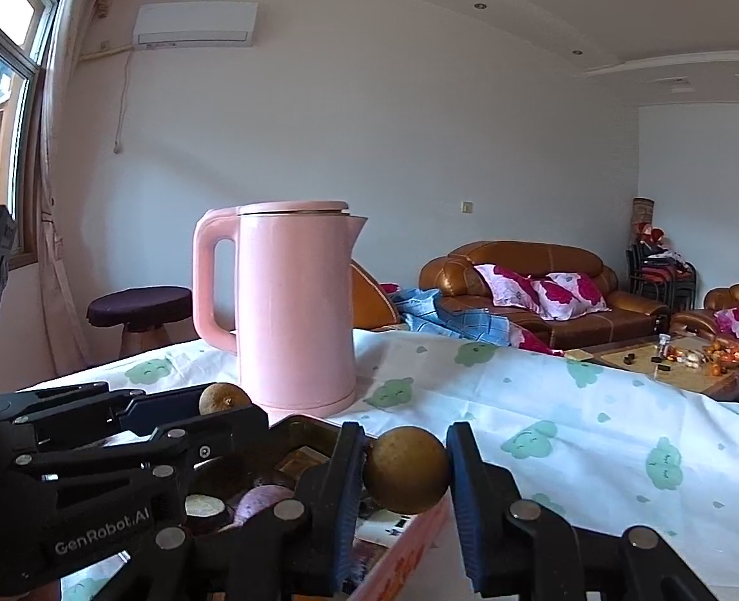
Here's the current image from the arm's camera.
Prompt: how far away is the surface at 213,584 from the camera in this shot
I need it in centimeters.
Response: 6.0

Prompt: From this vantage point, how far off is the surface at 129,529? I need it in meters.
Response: 0.080

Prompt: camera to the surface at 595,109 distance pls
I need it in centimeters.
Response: 333.8

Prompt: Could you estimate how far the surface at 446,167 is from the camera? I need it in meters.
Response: 2.844

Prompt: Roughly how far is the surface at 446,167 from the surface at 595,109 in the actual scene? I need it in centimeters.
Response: 211.0

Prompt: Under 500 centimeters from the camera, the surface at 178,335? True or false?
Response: True.

